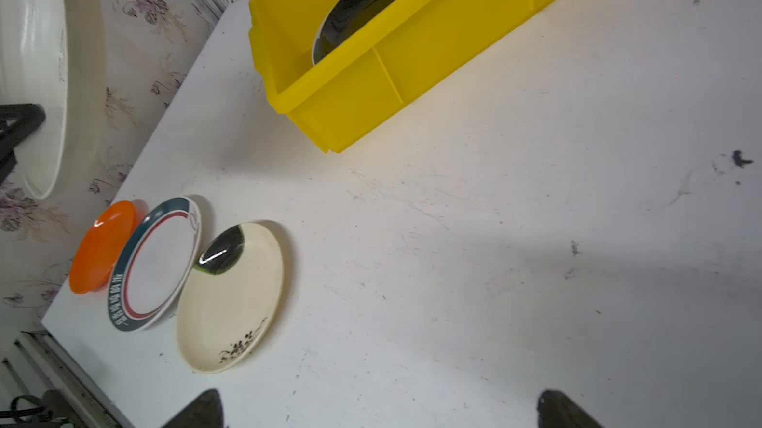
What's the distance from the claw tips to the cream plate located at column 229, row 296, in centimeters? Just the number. 32.2
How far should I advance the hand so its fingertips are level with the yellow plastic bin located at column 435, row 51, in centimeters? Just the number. 29.1
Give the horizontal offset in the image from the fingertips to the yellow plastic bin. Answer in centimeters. 6.1 to the right
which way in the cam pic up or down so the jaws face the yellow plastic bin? up
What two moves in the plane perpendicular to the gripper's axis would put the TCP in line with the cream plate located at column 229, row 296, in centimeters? 16.4 to the left, 14.9 down
